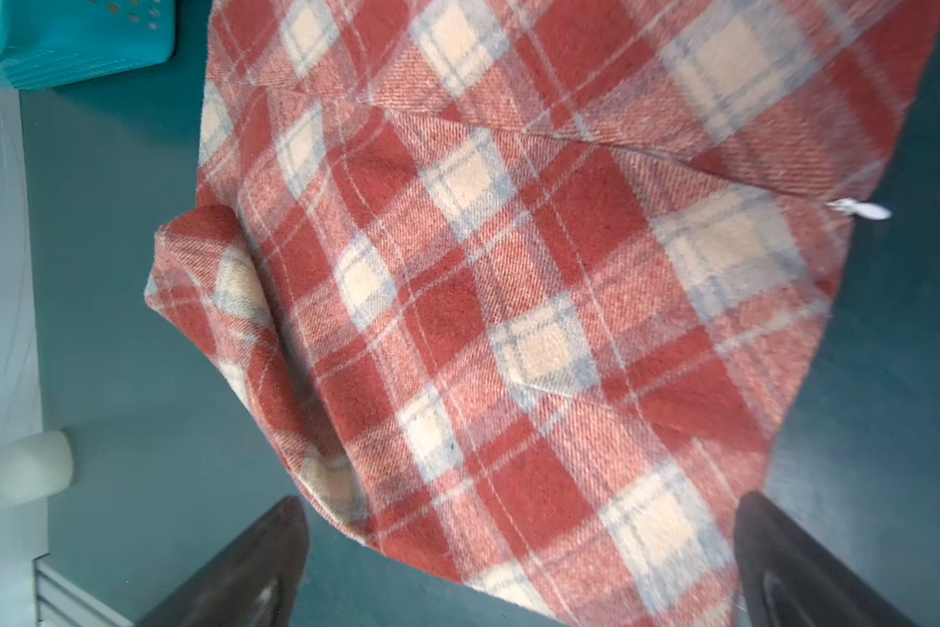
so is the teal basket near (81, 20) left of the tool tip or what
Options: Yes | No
Yes
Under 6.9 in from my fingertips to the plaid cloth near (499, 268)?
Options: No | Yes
Yes
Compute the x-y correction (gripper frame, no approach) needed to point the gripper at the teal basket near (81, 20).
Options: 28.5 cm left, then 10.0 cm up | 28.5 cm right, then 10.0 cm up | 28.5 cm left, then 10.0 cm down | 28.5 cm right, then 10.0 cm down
28.5 cm left, then 10.0 cm up
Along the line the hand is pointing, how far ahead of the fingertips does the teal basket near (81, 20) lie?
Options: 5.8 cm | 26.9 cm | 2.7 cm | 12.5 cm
26.9 cm
